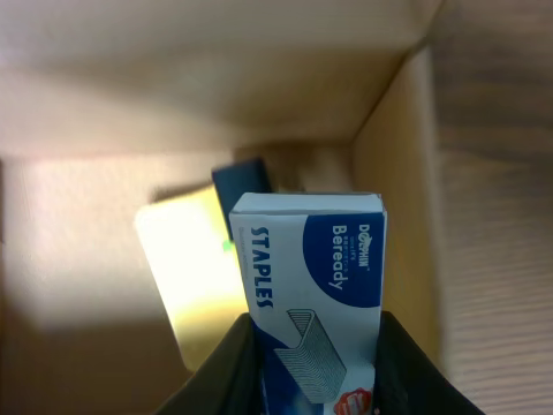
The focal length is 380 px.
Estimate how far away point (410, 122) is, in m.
0.110
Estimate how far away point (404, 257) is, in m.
0.124
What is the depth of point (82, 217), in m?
0.190
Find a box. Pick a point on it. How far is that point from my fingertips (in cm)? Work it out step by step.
Where the fingertips would meet: pixel (311, 343), depth ≈ 9.5 cm
Box: pixel (309, 236), depth ≈ 7.5 cm
Ahead = object depth − fingertip depth = 7.5 − 9.5 = -2.0 cm
Right of the fingertips ≈ 0.0 cm
Down from the fingertips ≈ -2.9 cm
Distance = √(ahead² + right² + down²) = √((-2.0)² + 0.0² + (-2.9)²) = 3.5 cm
